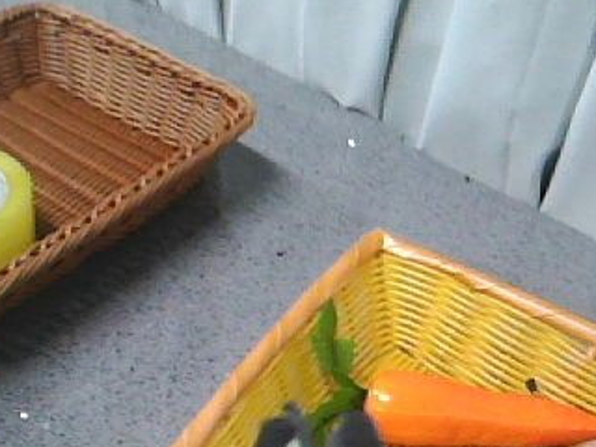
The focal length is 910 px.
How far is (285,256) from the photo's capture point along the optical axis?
64.5 cm

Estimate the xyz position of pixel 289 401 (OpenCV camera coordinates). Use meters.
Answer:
(-0.005, 0.098, 0.499)

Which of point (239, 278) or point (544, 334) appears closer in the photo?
point (544, 334)

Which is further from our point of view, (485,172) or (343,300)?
(485,172)

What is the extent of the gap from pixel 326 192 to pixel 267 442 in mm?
607

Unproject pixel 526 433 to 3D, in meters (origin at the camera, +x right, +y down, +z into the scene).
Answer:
(0.125, 0.115, 0.498)

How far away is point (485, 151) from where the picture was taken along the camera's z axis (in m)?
0.719

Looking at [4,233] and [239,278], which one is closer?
[4,233]

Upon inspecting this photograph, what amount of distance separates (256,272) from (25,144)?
0.208 metres

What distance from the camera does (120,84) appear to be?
0.724 m

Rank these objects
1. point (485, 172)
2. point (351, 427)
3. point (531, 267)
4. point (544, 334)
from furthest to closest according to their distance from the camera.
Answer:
1. point (485, 172)
2. point (531, 267)
3. point (544, 334)
4. point (351, 427)

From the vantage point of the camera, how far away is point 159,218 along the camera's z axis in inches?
26.01

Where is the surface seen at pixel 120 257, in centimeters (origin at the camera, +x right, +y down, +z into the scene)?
(-12.1, 2.4, 62.4)

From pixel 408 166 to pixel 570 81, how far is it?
6.07 inches

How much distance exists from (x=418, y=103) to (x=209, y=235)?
0.228 m

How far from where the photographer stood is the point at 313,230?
670 millimetres

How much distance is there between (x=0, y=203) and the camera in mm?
555

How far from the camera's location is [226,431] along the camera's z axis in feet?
1.490

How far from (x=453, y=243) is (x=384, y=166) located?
3.95 inches

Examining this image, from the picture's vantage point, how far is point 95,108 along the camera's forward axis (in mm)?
734

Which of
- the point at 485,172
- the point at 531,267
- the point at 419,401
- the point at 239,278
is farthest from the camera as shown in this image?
the point at 485,172

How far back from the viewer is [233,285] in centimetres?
61.6

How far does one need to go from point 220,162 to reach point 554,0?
0.276 meters
